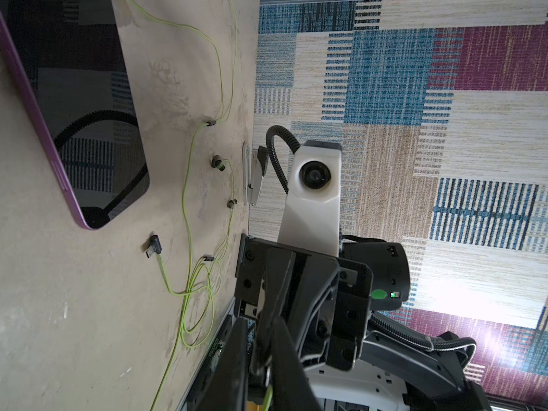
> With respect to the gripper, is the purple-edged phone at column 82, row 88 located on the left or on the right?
left
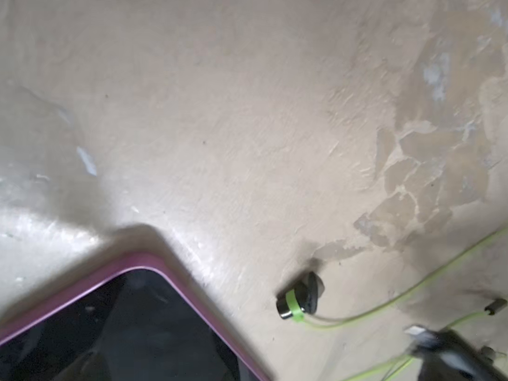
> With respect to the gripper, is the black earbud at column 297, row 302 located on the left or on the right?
right
